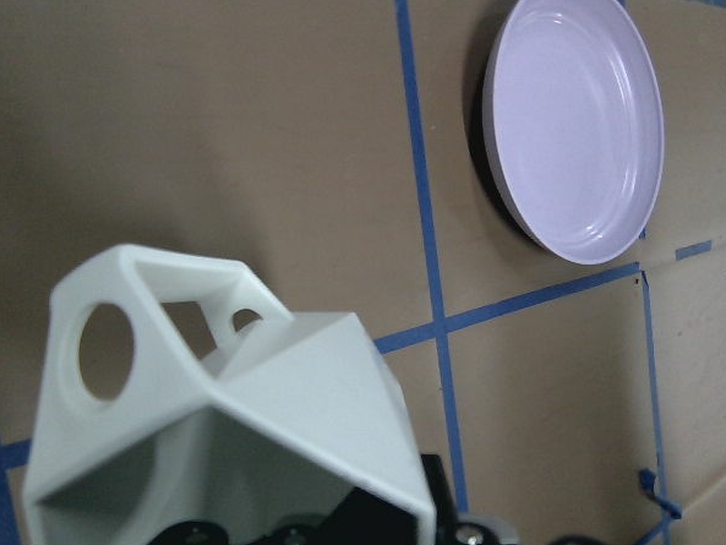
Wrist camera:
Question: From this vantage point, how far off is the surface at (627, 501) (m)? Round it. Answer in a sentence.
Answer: It's 0.48 m away.

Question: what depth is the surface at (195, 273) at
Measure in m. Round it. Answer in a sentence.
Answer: It's roughly 0.20 m from the lens.

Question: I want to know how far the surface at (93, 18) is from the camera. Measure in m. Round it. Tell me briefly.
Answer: About 0.24 m from the camera.

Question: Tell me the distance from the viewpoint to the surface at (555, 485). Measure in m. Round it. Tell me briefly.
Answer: Looks like 0.42 m.

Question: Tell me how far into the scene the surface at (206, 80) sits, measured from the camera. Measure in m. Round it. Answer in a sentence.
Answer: That's 0.27 m.

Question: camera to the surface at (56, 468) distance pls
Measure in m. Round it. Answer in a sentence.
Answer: I'd say 0.14 m.

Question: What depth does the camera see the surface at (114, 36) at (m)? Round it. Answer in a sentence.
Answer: It's about 0.24 m away.

